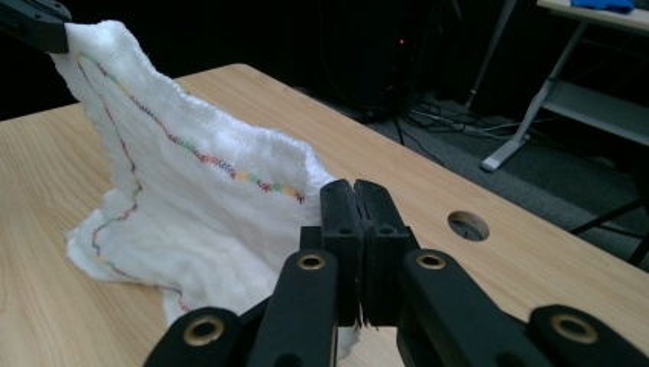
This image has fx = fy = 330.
Could you figure out which of the spot at (538, 268) and the spot at (340, 129) is farther away?
The spot at (340, 129)
Could you figure out which of the spot at (384, 292) and the spot at (429, 175) is farther away?
The spot at (429, 175)
Could you figure out which of the spot at (155, 243) and the spot at (478, 272) is farther away?
The spot at (478, 272)
How far off is the spot at (482, 161) from whoever took this picture? (Unit: centimeters)
Approximately 165.2 centimeters
How far is the spot at (482, 161) from the spot at (155, 243)? (Unit: centimeters)
Approximately 168.9 centimeters
